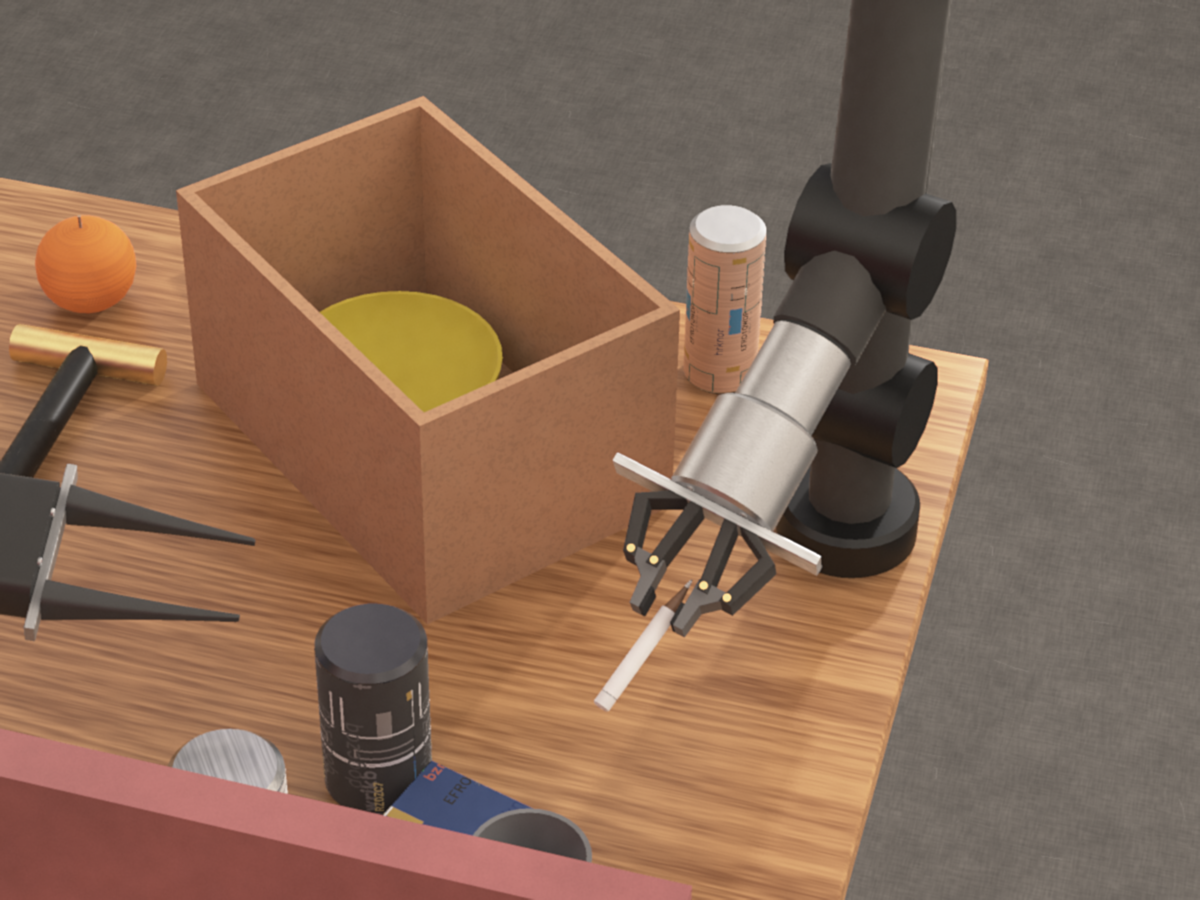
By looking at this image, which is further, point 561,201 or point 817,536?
point 561,201

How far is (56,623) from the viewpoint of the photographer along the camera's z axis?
1.760 m

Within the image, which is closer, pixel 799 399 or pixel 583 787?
pixel 799 399

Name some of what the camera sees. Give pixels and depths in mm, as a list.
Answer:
- can (372,704): 1571 mm

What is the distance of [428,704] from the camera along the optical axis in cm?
161.2

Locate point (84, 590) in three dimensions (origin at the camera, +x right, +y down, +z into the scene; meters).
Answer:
(-0.286, 0.078, 1.505)

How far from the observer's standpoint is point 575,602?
1782 mm

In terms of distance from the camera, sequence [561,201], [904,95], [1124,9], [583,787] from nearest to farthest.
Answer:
[904,95] → [583,787] → [561,201] → [1124,9]

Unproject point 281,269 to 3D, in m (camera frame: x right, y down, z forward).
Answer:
(-0.226, -0.128, 1.921)

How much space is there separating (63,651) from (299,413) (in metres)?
0.221

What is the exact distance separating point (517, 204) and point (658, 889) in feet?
3.364

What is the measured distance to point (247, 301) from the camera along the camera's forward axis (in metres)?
1.805

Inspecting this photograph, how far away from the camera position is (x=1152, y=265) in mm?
3633

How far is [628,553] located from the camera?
1545 millimetres

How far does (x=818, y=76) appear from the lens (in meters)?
3.968

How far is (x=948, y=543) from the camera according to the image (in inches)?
126.55

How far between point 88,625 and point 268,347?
0.716 ft

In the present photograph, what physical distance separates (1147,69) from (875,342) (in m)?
2.439
